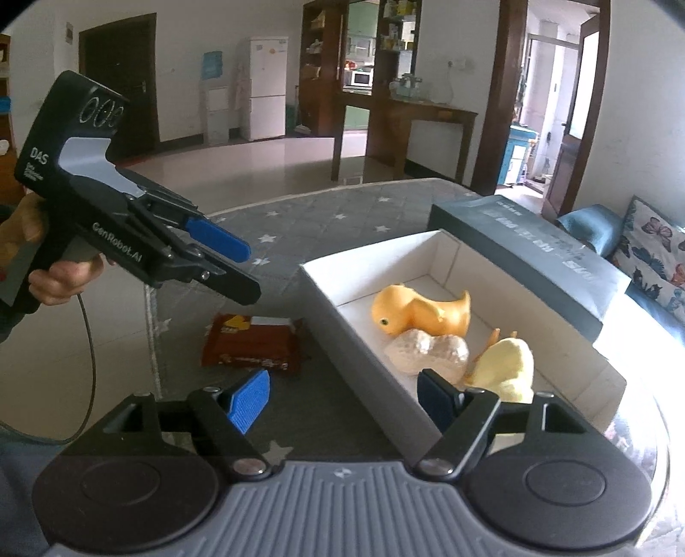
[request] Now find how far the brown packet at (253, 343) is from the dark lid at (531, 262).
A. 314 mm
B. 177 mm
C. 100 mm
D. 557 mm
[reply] A
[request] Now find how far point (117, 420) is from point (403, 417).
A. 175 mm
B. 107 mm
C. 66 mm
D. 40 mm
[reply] A
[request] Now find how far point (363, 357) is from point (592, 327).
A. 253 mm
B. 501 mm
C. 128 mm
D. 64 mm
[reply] A
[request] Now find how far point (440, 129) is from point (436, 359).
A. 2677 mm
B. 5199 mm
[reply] A
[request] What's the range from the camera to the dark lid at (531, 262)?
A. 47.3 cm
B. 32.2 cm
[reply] B
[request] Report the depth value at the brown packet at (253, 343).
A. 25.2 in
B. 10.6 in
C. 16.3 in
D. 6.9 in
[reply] B
